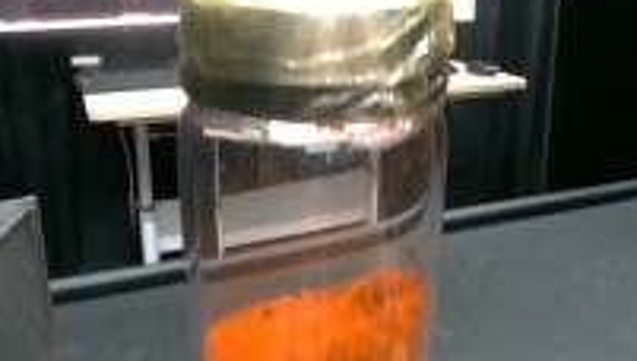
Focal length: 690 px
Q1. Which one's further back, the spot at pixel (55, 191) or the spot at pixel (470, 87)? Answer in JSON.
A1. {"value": "spot at pixel (55, 191)"}

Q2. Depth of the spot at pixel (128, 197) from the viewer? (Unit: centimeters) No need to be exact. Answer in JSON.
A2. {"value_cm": 219}

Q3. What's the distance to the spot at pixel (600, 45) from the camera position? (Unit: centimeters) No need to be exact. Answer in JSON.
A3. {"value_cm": 161}

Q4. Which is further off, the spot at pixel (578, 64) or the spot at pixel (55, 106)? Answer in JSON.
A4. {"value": "spot at pixel (55, 106)"}

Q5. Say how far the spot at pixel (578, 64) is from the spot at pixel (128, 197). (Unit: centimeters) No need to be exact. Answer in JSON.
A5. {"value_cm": 138}

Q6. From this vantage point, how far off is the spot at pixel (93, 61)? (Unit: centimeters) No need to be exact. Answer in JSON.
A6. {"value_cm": 193}

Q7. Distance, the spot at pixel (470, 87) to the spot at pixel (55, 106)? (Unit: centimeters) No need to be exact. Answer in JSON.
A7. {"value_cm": 121}

